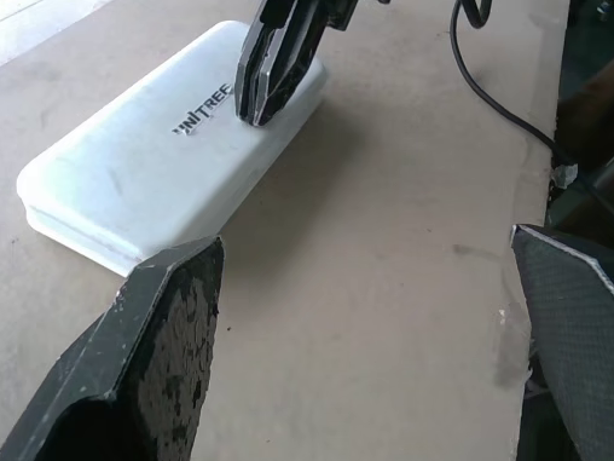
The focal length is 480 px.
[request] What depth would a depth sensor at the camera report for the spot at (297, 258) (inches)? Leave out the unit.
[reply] 9.3
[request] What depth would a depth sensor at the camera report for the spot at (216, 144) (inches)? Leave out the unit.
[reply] 9.7
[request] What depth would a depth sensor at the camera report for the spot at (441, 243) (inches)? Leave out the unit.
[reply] 10.3
